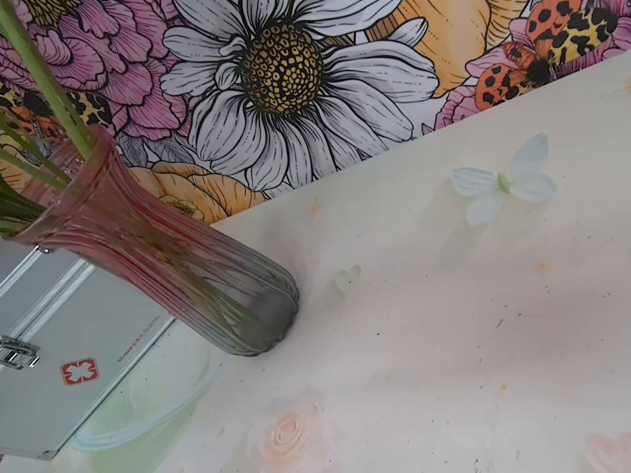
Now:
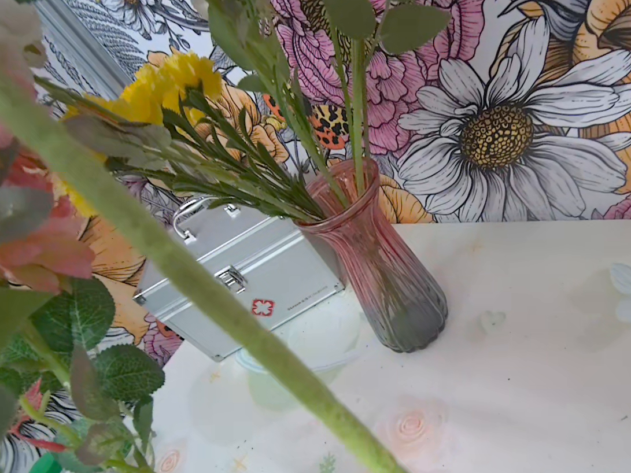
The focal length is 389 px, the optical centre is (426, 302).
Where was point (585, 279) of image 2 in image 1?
[430, 197]
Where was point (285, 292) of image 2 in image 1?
[104, 342]
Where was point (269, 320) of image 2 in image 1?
[98, 384]
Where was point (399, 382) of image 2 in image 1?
[264, 389]
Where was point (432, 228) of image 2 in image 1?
[267, 207]
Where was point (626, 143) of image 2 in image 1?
[420, 33]
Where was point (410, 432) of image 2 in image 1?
[287, 439]
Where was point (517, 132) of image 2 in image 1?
[301, 56]
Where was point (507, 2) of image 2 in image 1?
out of view
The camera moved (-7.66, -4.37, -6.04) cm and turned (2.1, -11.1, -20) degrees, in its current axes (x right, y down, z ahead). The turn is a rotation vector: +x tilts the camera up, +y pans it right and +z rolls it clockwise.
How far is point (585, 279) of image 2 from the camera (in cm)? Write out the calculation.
In image 1: (430, 197)
Lens distortion: small, but non-square pixels can throw off triangulation
Estimated depth ≈ 47.4 cm
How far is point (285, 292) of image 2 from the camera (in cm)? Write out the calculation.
In image 1: (104, 342)
Lens distortion: small
Without the rotation = (104, 342) rotated by (-2.1, 11.1, 20) degrees = (216, 264)
Parallax in x = 216 − 285 = -69 px
Pixels from centre = 216 − 426 = -210 px
Depth = (focal length × move right − pixels from centre × move ahead) ÷ parallax = (389 × (-7.66) − (-210) × (-6.04)) ÷ (-69) = (-2979.74 − 1268.4) ÷ (-69) = -4248.14 ÷ (-69) = 61.6 cm
